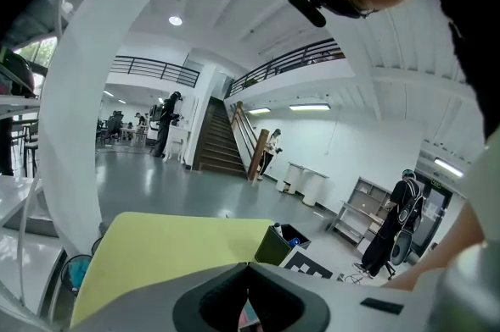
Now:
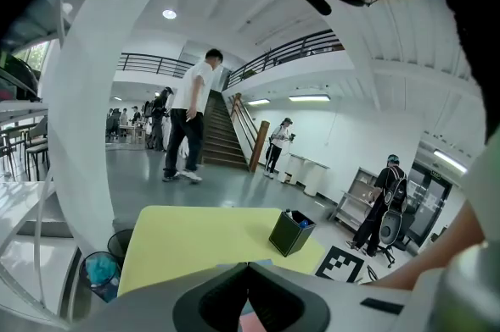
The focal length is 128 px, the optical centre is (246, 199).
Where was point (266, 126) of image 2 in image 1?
[266, 134]
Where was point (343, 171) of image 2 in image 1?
[342, 181]
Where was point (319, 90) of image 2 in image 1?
[320, 99]
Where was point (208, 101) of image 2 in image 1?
[208, 107]
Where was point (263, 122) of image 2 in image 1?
[263, 130]
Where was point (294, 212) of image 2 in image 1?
[284, 226]
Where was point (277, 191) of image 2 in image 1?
[275, 201]
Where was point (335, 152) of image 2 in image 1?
[335, 162]
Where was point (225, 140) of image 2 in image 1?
[224, 147]
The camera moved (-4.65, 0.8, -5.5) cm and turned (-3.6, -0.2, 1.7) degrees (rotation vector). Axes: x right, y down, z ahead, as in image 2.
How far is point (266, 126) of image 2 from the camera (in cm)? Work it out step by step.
Same point in image 1: (266, 134)
Lens distortion: too large to triangulate
Estimated depth ≈ 270.7 cm
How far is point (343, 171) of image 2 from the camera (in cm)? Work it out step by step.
Same point in image 1: (342, 181)
Lens distortion: too large to triangulate
Estimated depth ≈ 247.3 cm
